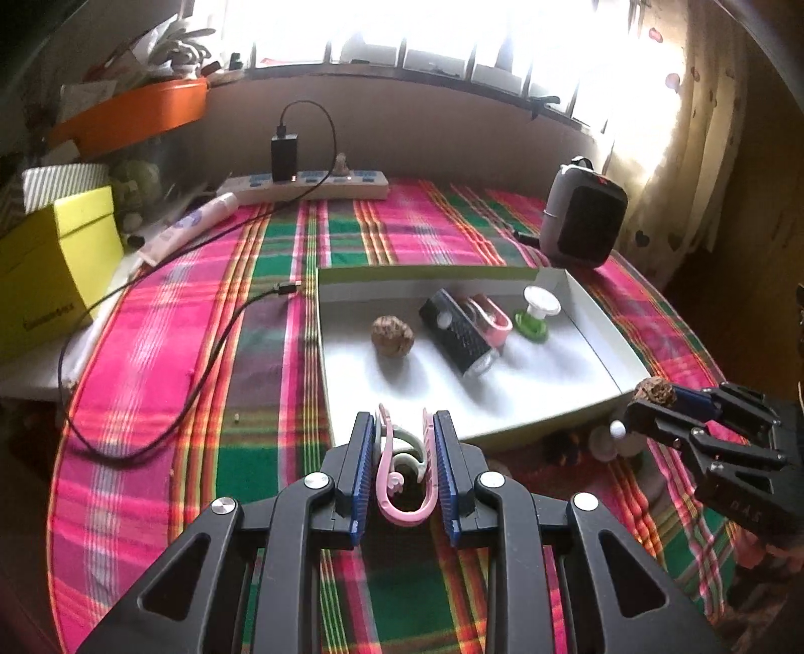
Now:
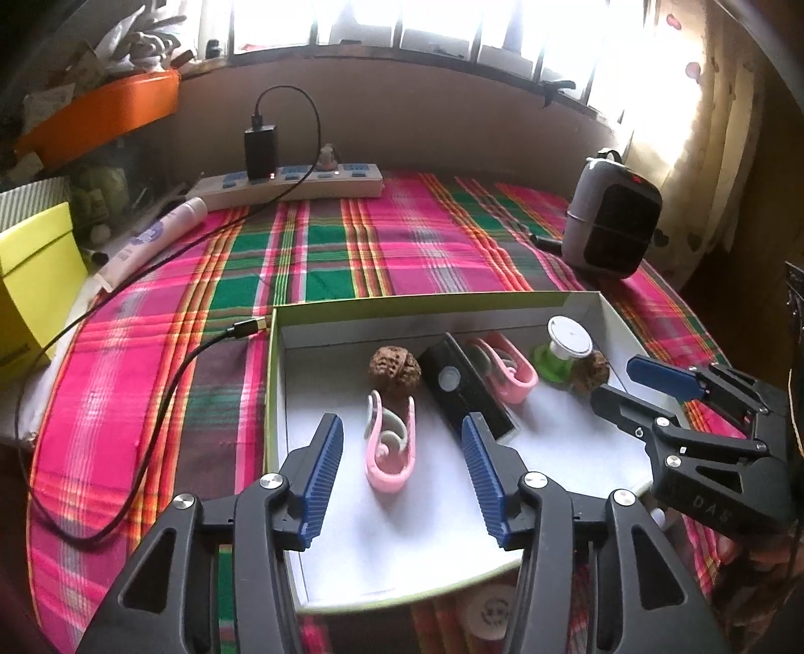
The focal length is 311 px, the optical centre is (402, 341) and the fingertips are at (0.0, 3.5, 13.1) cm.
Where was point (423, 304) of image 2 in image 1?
[425, 271]
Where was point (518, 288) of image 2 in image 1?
[499, 266]
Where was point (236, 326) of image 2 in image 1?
[280, 286]
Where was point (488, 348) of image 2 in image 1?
[474, 304]
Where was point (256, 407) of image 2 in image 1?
[297, 342]
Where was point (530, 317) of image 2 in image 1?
[511, 288]
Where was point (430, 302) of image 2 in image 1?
[431, 270]
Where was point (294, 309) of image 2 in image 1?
[331, 271]
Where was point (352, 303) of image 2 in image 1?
[373, 268]
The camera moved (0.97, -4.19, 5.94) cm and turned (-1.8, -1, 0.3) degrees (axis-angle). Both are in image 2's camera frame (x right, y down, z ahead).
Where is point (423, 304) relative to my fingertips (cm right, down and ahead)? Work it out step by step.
Match in image 1: (425, 271)
Lens distortion: small
Corrected for the turn = (425, 271) rotated by (1.8, 1, -0.3) degrees = (430, 260)
Disparity in y = 260 - 304 = -44 px
Pixels from centre = 260 - 341 = -81 px
Depth = (focal length · move down - pixels from centre · move ahead) / disparity = (311 · (-4.19) - (-81) · 5.94) / (-44) = (-1303.09 - (-481.14)) / (-44) = -821.95 / (-44) = 18.7 cm
Right of the camera = (x - centre x) · depth / focal length = (423 - 402) · 18.7 / 311 = 1.3 cm
Down from the camera = (y - centre y) · depth / focal length = (304 - 341) · 18.7 / 311 = -2.2 cm
Offset = (right, down, depth) - fingertips = (1.3, -2.2, 18.7) - (0.0, 3.5, 13.1) = (1.3, -5.7, 5.6) cm
Would the fingertips close on that exact spot? no
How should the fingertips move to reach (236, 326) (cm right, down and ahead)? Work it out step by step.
Match in image 1: (280, 286)
Lens distortion: too large to triangulate
Depth ≈ 17.5 cm
Right of the camera ≈ -10.4 cm
Down from the camera ≈ -1.0 cm
Offset = (right, down, depth) - fingertips = (-10.4, -1.0, 17.5) - (0.0, 3.5, 13.1) = (-10.4, -4.5, 4.4) cm
Would the fingertips close on that exact spot? no
